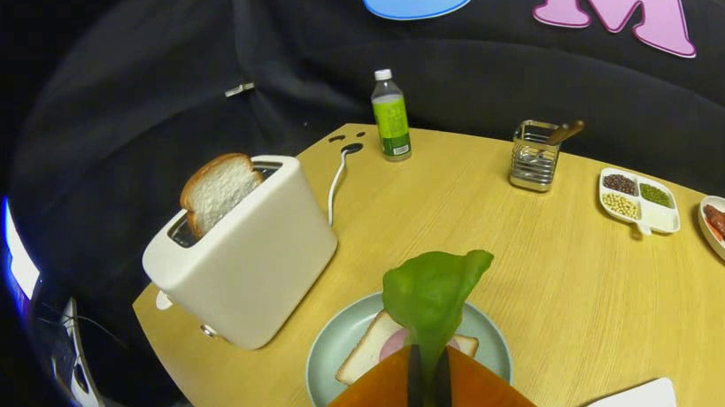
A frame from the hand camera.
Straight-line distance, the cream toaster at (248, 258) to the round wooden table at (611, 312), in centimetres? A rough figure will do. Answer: I'd say 41 cm.
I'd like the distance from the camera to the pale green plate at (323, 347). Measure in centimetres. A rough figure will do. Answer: That's 27 cm.
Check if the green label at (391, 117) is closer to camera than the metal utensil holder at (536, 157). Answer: no
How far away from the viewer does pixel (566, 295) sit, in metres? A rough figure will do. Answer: It's roughly 0.26 m from the lens.
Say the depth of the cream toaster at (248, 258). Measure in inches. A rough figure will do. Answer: 11 in from the camera.
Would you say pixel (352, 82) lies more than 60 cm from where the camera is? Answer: yes
